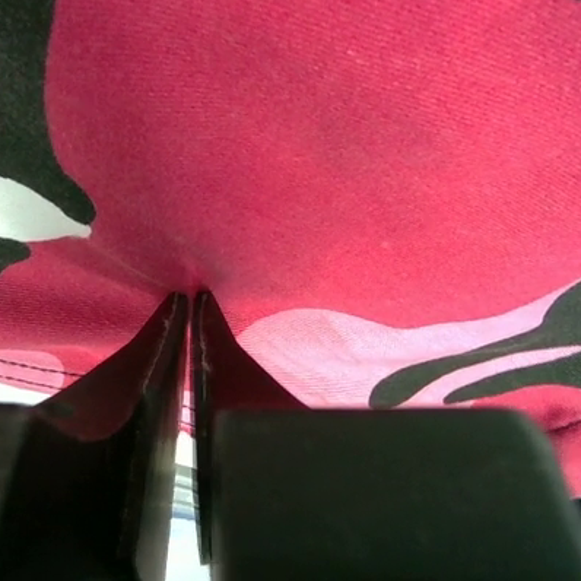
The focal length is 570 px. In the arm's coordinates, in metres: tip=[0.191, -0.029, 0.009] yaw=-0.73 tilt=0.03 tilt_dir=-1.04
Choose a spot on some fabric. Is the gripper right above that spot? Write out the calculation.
Fabric: at (374, 113)
Spot straight below the gripper: (189, 305)
Gap right in the image ~ 0.034 m
Gap up in the image ~ 0.064 m
Image right, in the arm's axes = (cos(yaw), sin(yaw)) = (cos(-0.73), sin(-0.73)) = (0.745, -0.667)
Image up, in the arm's axes = (-sin(yaw), cos(yaw)) = (0.667, 0.745)
Move = gap right * image right + gap up * image up = 0.034 * (0.745, -0.667) + 0.064 * (0.667, 0.745) = (0.068, 0.025) m
Goal = tip + move = (0.191, -0.029) + (0.068, 0.025) = (0.259, -0.004) m
Distance to move = sqrt(0.068**2 + 0.025**2) = 0.072 m
Lined up (within 0.02 m)? 0.072 >= 0.02, so no
